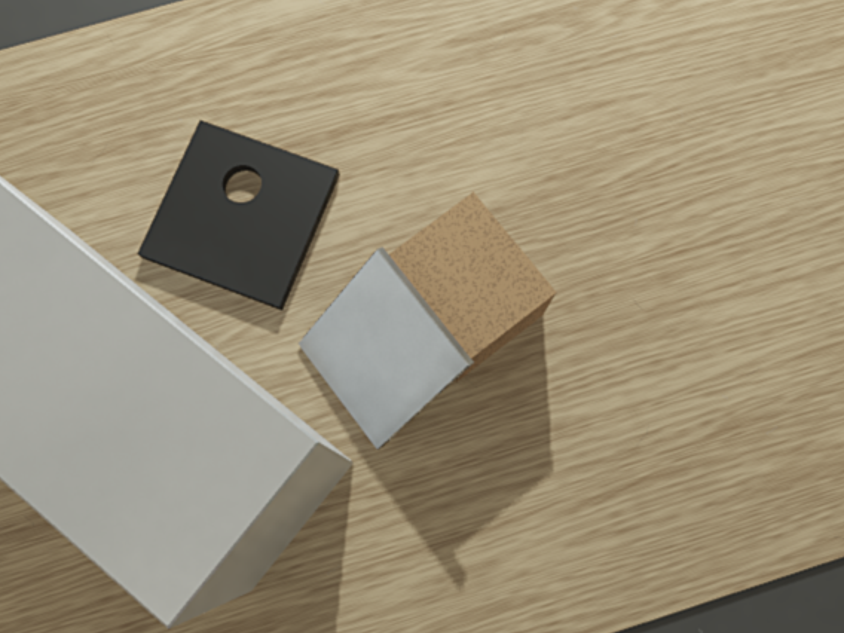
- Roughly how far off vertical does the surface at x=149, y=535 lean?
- About 90 deg.
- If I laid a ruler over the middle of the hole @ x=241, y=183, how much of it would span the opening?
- About 20 millimeters.
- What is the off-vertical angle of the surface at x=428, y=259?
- About 90 deg.
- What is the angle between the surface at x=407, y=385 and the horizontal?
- About 47 deg.
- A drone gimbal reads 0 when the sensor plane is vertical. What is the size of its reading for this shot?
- About 78 deg.
